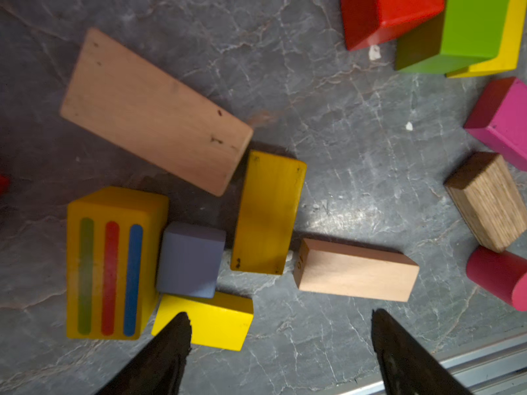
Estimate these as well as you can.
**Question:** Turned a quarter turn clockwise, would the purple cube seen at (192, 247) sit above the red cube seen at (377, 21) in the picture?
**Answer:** yes

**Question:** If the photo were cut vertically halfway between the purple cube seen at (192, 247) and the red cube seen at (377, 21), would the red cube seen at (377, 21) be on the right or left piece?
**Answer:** right

